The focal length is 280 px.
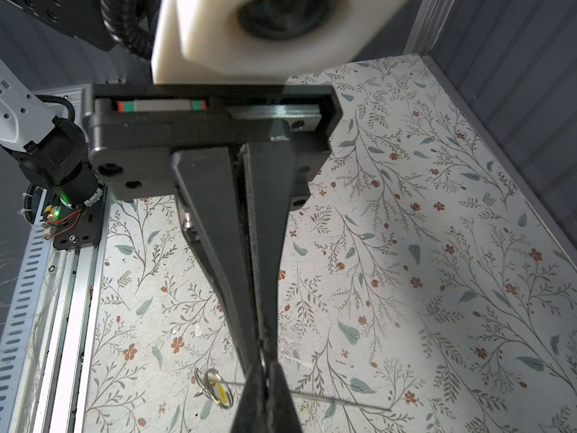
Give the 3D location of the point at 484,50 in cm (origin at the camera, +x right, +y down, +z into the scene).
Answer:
(39.1, -31.2, 60.2)

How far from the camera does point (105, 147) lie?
3.39 inches

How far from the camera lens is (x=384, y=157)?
1.800 feet

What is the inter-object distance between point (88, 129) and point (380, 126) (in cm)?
57.8

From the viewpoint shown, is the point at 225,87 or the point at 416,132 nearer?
the point at 225,87

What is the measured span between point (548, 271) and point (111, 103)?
58.1cm

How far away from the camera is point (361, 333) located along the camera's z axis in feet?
1.291

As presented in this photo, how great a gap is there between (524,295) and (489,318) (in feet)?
0.220

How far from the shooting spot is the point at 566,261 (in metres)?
0.460

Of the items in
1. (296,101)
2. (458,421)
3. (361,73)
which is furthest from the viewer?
(361,73)

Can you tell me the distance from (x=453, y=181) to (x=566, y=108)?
18.2 cm

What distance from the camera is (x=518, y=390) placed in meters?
0.371

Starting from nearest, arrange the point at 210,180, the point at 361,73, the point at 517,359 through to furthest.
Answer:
the point at 210,180 → the point at 517,359 → the point at 361,73

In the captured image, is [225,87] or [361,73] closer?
[225,87]

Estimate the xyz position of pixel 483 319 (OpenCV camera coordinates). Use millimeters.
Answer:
(267, 133, 411)

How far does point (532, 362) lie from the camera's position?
388mm

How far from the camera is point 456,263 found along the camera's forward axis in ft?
1.475

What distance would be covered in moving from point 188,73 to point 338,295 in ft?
1.216

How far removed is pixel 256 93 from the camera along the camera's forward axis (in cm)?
11.3

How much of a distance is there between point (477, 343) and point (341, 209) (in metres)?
0.252

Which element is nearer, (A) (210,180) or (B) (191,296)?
(A) (210,180)

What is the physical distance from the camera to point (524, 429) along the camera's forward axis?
1.154 ft

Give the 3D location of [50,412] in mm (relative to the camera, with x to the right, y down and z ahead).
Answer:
(-298, 229, 328)
